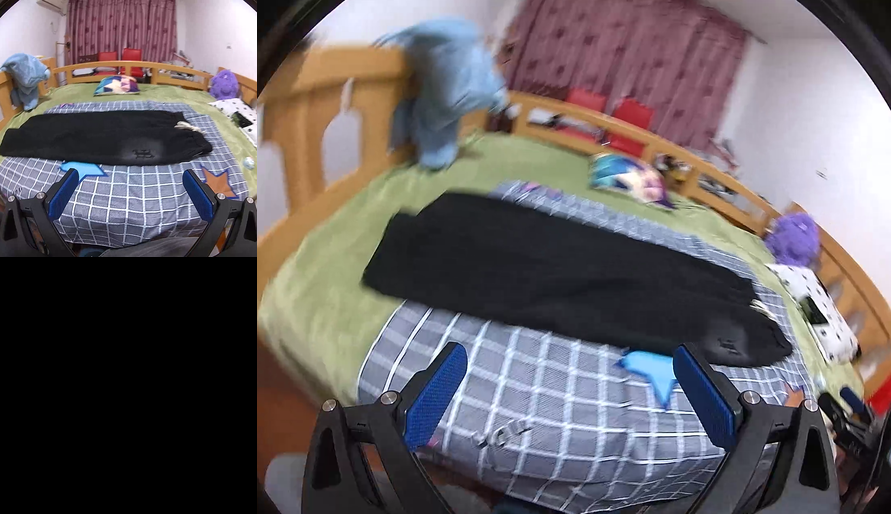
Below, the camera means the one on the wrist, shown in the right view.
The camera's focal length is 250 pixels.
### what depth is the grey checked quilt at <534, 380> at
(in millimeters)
269

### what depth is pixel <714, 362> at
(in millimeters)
378

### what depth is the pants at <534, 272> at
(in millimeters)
407

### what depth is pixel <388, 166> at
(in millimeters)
541

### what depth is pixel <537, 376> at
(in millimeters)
274

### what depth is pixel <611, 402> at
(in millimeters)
274

